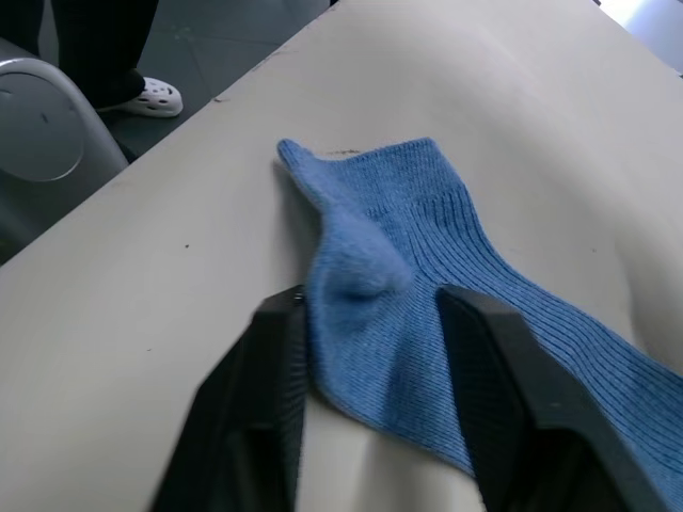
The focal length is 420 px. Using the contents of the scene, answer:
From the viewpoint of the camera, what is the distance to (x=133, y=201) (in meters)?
0.109

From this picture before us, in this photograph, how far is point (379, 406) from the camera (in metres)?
0.103

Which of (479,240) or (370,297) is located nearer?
(370,297)

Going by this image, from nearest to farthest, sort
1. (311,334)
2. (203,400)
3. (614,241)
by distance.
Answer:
(203,400) < (311,334) < (614,241)

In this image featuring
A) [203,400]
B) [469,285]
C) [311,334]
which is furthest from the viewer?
[469,285]

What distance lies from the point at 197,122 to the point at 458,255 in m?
0.096

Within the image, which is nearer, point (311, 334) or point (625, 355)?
point (311, 334)

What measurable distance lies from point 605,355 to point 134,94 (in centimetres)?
100.5

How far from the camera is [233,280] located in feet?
0.358

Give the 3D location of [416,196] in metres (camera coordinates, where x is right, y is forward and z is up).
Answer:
(0.026, 0.146, 0.020)

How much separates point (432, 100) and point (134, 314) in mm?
175

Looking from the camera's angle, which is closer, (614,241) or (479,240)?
(479,240)

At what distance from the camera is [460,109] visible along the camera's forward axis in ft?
0.728

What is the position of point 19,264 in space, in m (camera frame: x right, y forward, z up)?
(-0.070, 0.090, -0.002)

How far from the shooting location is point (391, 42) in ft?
0.731

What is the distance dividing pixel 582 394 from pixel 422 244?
0.082m

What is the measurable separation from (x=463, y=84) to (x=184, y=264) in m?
0.200

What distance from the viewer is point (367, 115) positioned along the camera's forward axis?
18.0cm

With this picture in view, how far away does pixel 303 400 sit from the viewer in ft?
0.262

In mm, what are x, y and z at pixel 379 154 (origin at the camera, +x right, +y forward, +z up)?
(13, 146, 35)

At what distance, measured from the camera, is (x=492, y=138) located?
0.222m

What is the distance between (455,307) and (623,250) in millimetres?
199

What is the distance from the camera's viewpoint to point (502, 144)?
0.734 feet
